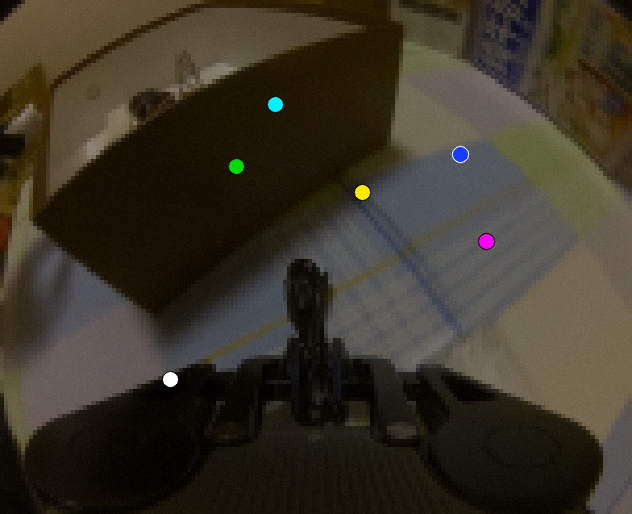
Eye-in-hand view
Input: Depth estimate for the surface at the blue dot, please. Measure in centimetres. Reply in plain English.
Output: I'd estimate 23.8 cm.
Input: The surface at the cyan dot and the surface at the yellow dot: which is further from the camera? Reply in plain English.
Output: The surface at the yellow dot is further.
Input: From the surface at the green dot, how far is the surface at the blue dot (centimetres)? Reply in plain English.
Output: Estimated: 20.5 cm.
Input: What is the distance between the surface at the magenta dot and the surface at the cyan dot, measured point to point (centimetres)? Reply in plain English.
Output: Roughly 17.3 cm.
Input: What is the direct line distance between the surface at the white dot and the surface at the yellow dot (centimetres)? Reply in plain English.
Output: About 18.8 cm, straight-line.
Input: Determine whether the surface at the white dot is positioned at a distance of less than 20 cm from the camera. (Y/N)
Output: Y
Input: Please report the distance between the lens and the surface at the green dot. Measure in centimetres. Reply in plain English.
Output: Estimated at 15.8 cm.
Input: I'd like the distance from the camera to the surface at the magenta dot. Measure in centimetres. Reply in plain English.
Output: About 19.4 cm.
